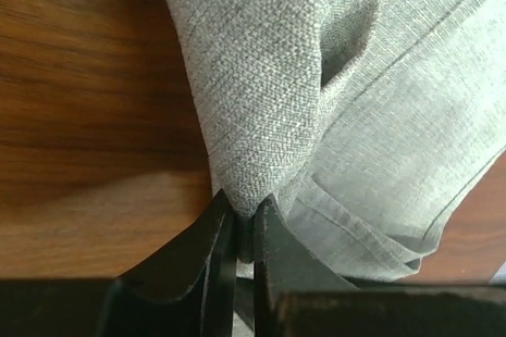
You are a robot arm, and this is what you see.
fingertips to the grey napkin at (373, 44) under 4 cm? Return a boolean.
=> false
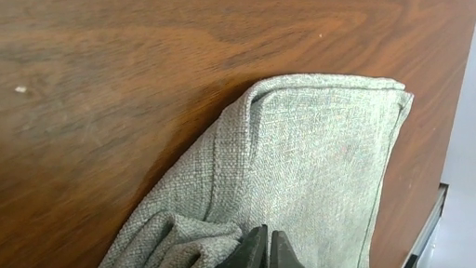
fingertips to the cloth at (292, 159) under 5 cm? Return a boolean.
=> true
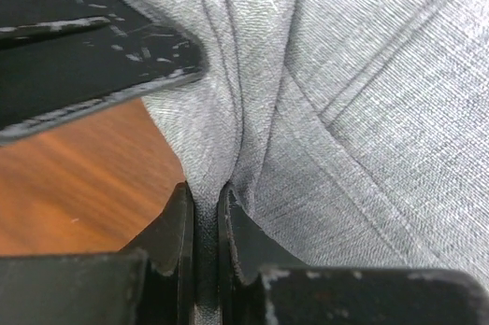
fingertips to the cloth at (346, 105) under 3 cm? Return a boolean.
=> false
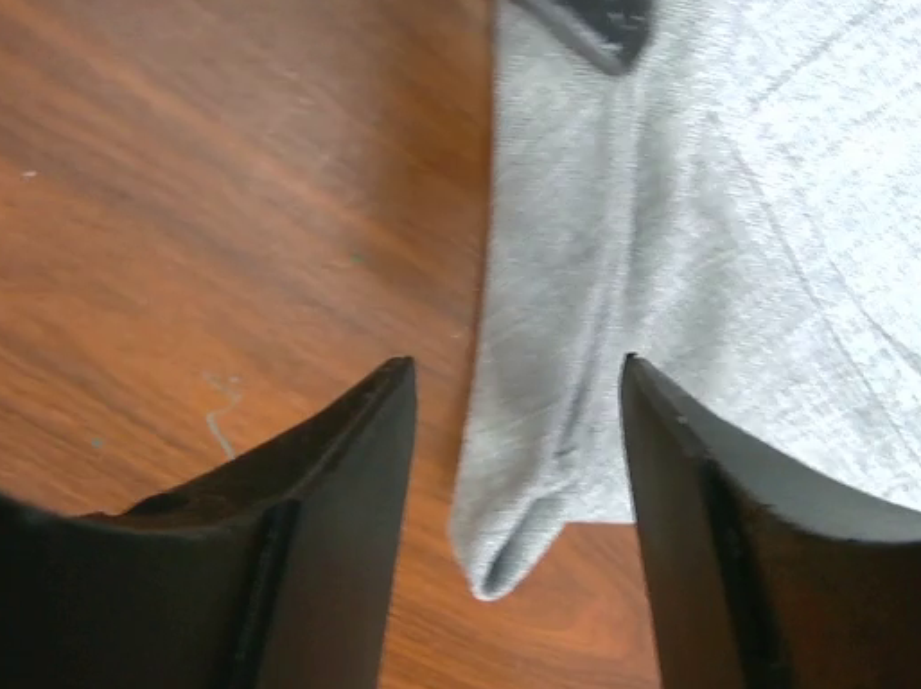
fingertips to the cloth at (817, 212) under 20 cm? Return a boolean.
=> true
